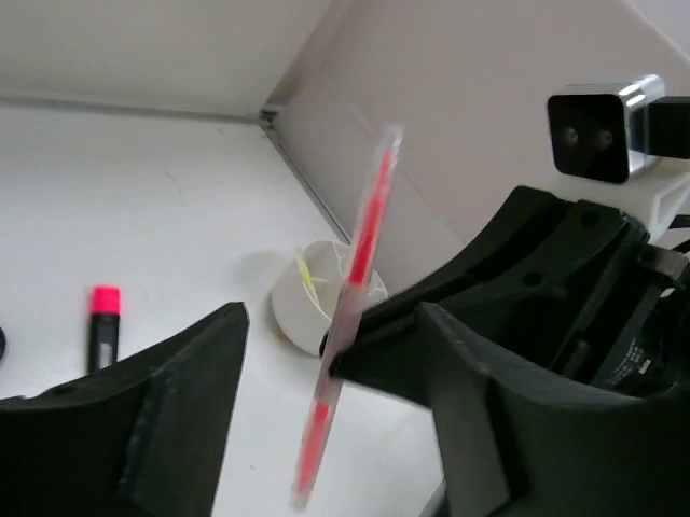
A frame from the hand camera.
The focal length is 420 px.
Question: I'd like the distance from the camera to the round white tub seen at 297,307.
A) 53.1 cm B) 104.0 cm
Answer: A

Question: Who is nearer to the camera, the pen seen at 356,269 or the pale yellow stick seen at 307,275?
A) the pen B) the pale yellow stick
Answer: A

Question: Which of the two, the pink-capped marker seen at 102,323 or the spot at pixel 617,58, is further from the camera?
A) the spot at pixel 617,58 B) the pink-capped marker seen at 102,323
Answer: A

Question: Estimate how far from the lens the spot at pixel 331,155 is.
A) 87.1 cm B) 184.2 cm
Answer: A

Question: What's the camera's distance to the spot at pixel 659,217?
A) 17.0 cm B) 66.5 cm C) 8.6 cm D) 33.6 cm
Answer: A

